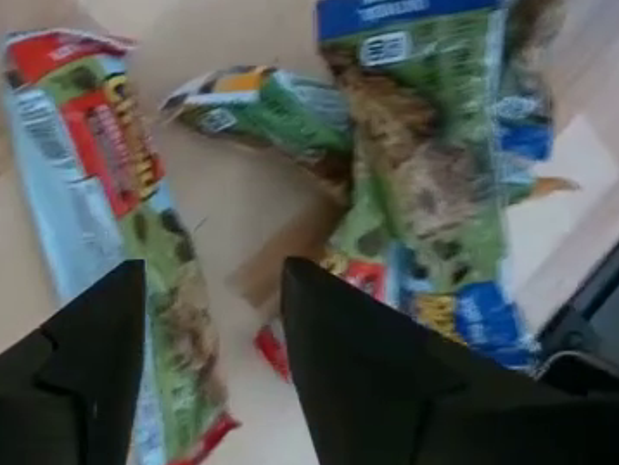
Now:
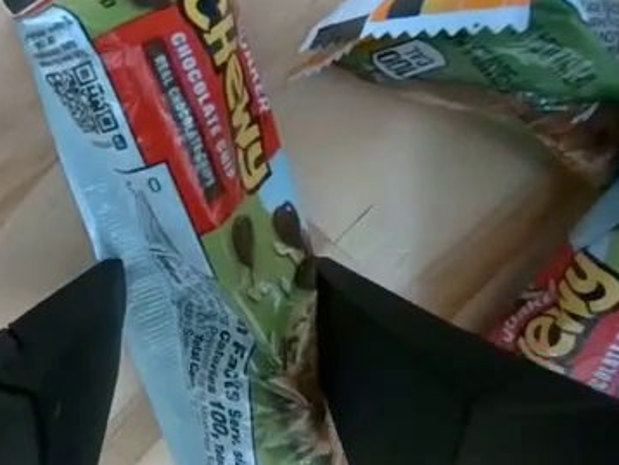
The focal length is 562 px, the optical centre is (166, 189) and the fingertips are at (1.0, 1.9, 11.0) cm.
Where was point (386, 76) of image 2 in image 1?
[208, 129]
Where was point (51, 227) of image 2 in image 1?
out of view
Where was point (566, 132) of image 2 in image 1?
[314, 166]
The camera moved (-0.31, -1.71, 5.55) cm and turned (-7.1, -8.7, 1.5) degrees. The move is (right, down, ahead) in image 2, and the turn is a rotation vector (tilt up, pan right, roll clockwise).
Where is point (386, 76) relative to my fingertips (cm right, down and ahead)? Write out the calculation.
Same point in image 1: (208, 129)
Lens distortion: small
Without the rotation = (208, 129) rotated by (7.1, 8.7, -1.5) degrees = (295, 53)
Shift in x = 295 - 386 = -91 px
Pixels from centre = 295 - 166 = 129 px
Depth = (focal length * move right - pixels from centre * move ahead) / shift = (562 * (-0.31) - 129 * 5.55) / (-91) = (-174.22 - 715.95) / (-91) = -890.17 / (-91) = 9.8 cm
Right of the camera = (x - centre x) * depth / focal length = (386 - 166) * 9.8 / 562 = 3.8 cm
Down from the camera = (y - centre y) * depth / focal length = (76 - 189) * 9.8 / 562 = -2.0 cm
From the fingertips = (right, down, depth) - fingertips = (3.8, -2.0, 9.8) - (1.0, 1.9, 11.0) = (2.8, -3.9, -1.2) cm
Between the fingers? no
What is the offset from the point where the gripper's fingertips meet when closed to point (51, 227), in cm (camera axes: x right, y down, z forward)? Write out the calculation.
Same point in image 1: out of view, so can't triangulate
Estimated depth ~ 10.0 cm
Right of the camera = (x - centre x) * depth / focal length = (51 - 166) * 10.0 / 562 = -2.0 cm
Down from the camera = (y - centre y) * depth / focal length = (227 - 189) * 10.0 / 562 = 0.7 cm
From the fingertips = (right, down, depth) - fingertips = (-2.0, 0.7, 10.0) - (1.0, 1.9, 11.0) = (-3.0, -1.2, -1.0) cm
Between the fingers? maybe
